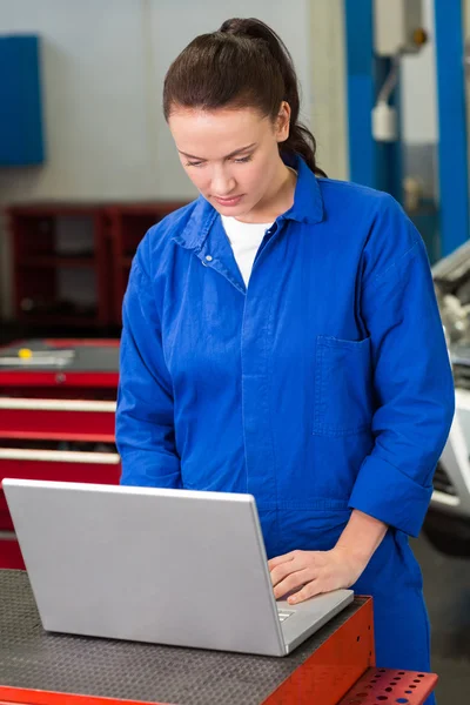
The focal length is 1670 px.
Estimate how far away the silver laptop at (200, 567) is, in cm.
185.2
